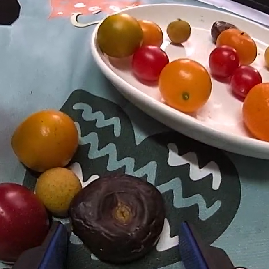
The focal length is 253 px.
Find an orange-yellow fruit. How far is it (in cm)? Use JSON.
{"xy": [45, 140], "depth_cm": 13.1}
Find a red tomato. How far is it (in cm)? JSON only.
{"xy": [10, 220], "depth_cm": 10.2}
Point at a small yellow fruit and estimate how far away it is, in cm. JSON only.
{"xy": [57, 190], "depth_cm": 12.4}
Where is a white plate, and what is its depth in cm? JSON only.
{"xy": [218, 136], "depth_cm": 12.9}
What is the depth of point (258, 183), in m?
0.15
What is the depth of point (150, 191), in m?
0.13
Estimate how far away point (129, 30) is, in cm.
18.1
